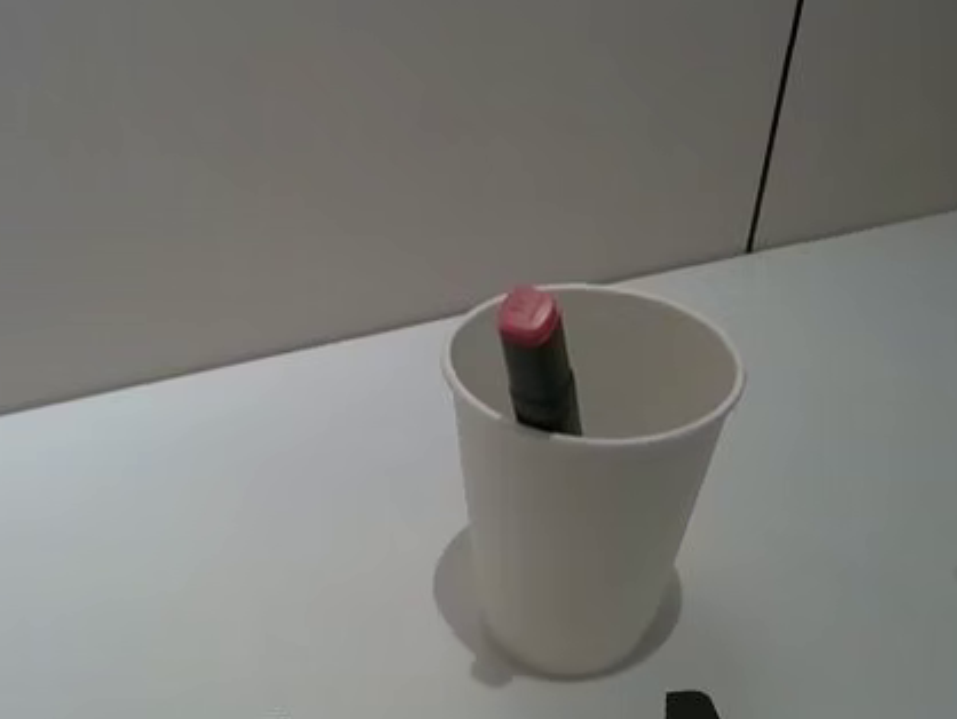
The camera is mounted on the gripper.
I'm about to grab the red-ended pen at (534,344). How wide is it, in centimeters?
Approximately 1.6 centimeters.

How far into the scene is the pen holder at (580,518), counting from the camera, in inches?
Roughly 10.3 inches from the viewpoint.

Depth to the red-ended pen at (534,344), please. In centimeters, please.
It's 21.6 centimeters away.

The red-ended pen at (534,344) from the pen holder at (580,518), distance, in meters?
It's about 0.068 meters.

